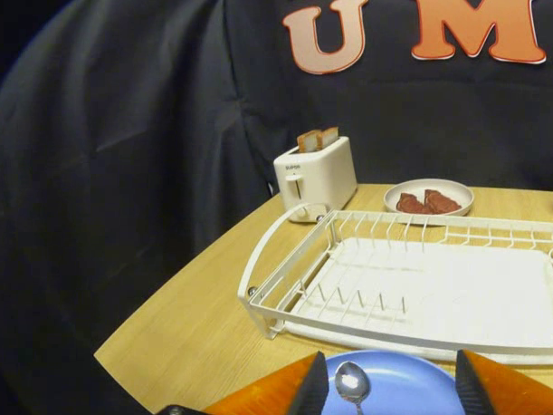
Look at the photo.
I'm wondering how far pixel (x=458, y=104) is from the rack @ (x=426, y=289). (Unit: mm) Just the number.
572

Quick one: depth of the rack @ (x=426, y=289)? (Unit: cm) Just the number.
34.6

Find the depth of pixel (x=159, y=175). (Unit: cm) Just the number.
82.6

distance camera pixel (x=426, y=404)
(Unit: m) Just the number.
0.183

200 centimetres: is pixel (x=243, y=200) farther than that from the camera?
no

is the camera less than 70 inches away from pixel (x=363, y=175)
yes

